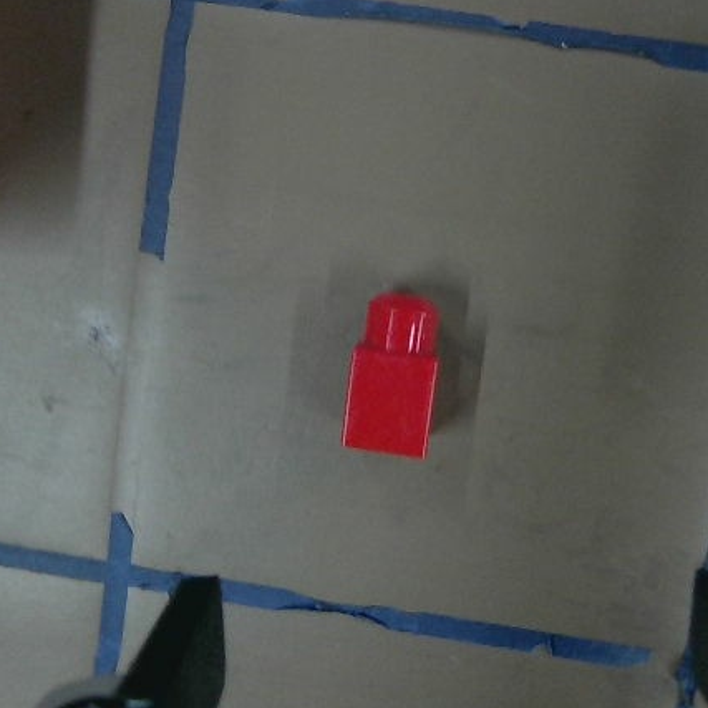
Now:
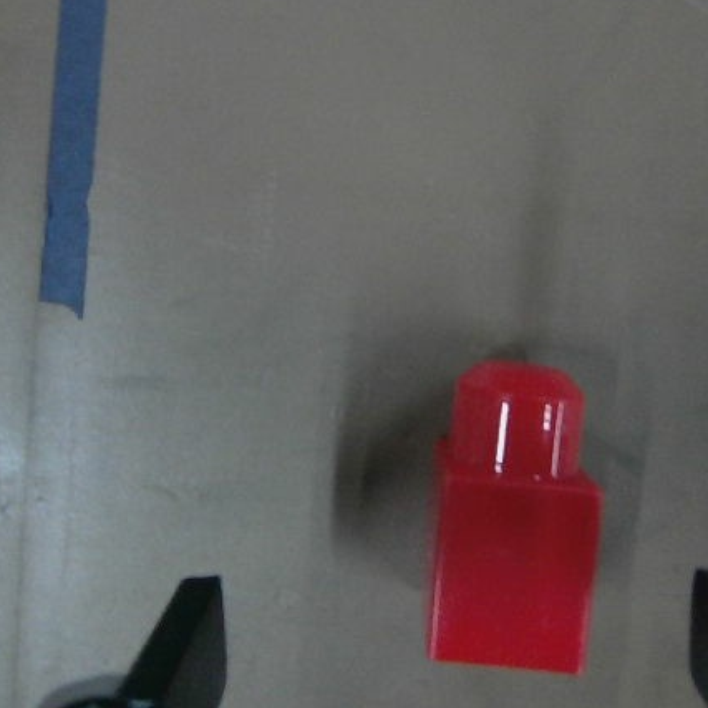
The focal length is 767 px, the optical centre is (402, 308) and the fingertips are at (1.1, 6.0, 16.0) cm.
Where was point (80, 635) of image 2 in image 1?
[152, 443]
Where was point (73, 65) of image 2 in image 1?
[164, 120]
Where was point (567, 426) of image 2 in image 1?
[425, 328]
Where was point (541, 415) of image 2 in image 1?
[411, 321]
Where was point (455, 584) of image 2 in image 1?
[357, 406]
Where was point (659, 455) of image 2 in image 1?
[491, 354]
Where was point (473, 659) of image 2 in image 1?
[366, 447]
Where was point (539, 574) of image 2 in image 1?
[402, 403]
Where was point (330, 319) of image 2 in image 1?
[304, 267]
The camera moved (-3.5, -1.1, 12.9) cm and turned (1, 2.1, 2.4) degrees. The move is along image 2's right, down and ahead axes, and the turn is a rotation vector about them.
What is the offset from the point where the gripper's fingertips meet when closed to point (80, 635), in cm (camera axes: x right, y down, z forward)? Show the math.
Same point in image 1: (152, 443)
Lens distortion: small
Without the rotation = (152, 443) rotated by (-1, -2.1, -2.4) degrees = (126, 470)
Shift in y = 470 - 635 = -165 px
Pixels from centre = 470 - 308 = 162 px
Depth = (focal length * move down - pixels from centre * move ahead) / shift = (767 * (-1.1) - 162 * 12.9) / (-165) = (-843.7 - 2089.8) / (-165) = -2933.5 / (-165) = 17.8 cm
Right of the camera = (x - centre x) * depth / focal length = (80 - 402) * 17.8 / 767 = -7.5 cm
Down from the camera = (y - centre y) * depth / focal length = (635 - 308) * 17.8 / 767 = 7.6 cm
Offset = (right, down, depth) - fingertips = (-7.5, 7.6, 17.8) - (1.1, 6.0, 16.0) = (-8.6, 1.6, 1.8) cm
Between the fingers? no
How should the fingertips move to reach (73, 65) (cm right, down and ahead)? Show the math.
Same point in image 1: (164, 120)
Lens distortion: small
Without the rotation = (164, 120) rotated by (-1, -2.1, -2.4) degrees = (126, 143)
Shift in y = 143 - 65 = 78 px
Pixels from centre = 143 - 308 = -165 px
Depth = (focal length * move down - pixels from centre * move ahead) / shift = (767 * (-1.1) - (-165) * 12.9) / 78 = (-843.7 - (-2128.5)) / 78 = 1284.8 / 78 = 16.5 cm
Right of the camera = (x - centre x) * depth / focal length = (73 - 402) * 16.5 / 767 = -7.1 cm
Down from the camera = (y - centre y) * depth / focal length = (65 - 308) * 16.5 / 767 = -5.2 cm
Offset = (right, down, depth) - fingertips = (-7.1, -5.2, 16.5) - (1.1, 6.0, 16.0) = (-8.2, -11.2, 0.5) cm
Between the fingers? no
